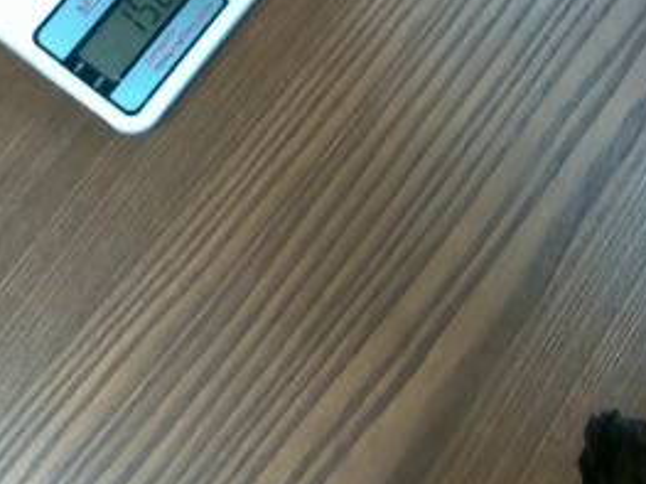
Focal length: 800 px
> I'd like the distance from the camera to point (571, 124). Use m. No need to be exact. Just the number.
0.37
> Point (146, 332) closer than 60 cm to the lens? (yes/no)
Yes.
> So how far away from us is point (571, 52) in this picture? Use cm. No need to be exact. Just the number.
37
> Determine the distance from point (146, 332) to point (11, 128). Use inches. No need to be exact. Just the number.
4
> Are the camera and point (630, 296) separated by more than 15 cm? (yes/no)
Yes.
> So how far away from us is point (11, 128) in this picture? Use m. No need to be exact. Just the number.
0.33
